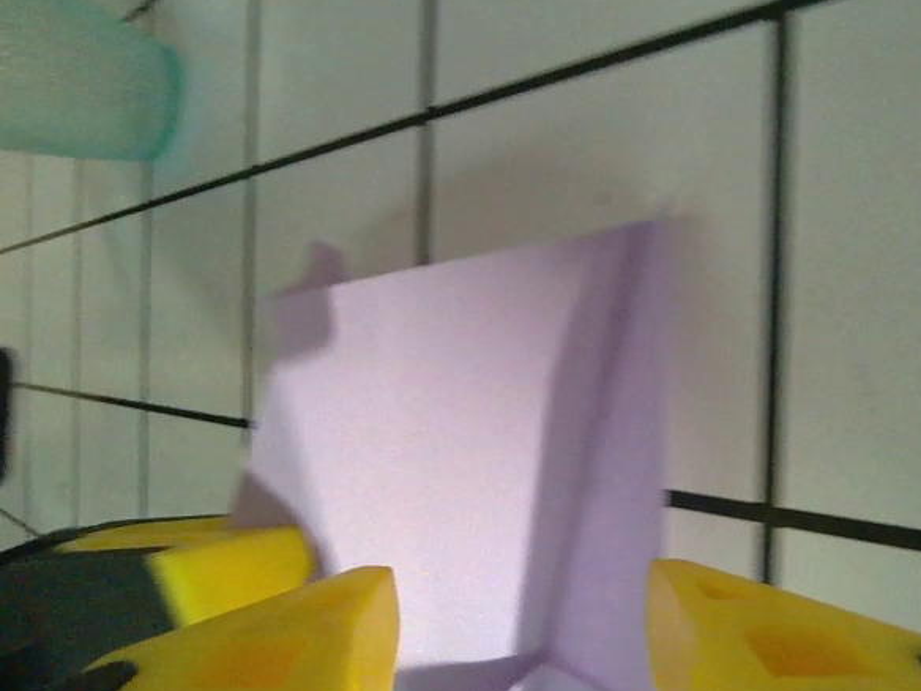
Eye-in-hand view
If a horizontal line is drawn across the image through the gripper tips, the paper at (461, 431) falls above it.
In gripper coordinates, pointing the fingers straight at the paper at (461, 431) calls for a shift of 14 mm to the left and 20 mm down.
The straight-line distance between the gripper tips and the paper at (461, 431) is 82 mm.
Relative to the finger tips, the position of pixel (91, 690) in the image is lower.
